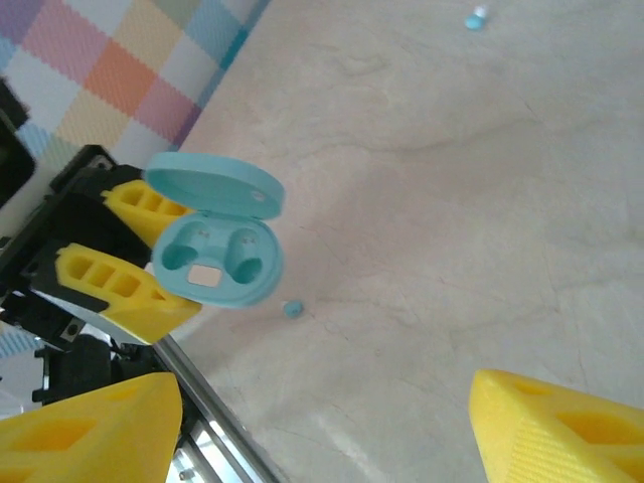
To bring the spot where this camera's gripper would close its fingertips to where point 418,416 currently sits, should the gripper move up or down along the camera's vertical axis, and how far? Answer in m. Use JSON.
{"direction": "down", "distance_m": 0.120}

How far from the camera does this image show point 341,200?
47.5 centimetres

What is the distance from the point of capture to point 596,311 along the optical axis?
0.307 metres

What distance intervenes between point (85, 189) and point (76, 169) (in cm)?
2.7

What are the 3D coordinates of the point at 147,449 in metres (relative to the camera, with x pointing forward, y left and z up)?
(0.078, 0.034, -0.041)

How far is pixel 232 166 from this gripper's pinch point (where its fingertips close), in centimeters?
8.8

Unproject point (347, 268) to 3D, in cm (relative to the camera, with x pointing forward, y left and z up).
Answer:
(44.1, -3.4, -2.8)

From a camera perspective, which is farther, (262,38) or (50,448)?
(262,38)

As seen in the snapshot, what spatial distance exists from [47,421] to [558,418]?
90 millimetres

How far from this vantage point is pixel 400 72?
1.606ft

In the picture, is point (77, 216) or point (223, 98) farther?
point (223, 98)

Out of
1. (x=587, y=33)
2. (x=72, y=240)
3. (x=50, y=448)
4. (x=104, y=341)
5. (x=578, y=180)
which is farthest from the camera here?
(x=104, y=341)

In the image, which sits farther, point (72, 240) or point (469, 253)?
point (469, 253)

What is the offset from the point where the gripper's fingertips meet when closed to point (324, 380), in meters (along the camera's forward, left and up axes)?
(0.319, -0.006, -0.109)

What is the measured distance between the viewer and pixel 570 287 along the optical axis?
32.2cm

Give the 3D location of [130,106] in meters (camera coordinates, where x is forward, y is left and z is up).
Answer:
(0.672, 0.320, 0.234)

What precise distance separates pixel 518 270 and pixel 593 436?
304mm

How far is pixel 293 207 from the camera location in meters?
0.513

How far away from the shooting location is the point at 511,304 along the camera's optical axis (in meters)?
0.341

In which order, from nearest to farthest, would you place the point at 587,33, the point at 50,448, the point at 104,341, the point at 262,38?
1. the point at 50,448
2. the point at 587,33
3. the point at 104,341
4. the point at 262,38

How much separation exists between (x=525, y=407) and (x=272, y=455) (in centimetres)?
40.6

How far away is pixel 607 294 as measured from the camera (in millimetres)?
307

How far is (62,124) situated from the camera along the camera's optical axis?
61.5cm

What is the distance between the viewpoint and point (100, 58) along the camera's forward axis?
2.016 ft

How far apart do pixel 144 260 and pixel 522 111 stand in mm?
373

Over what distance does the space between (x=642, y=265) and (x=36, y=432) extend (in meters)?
0.379

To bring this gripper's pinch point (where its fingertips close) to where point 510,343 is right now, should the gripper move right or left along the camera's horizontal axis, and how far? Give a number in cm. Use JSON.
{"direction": "right", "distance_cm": 16.2}
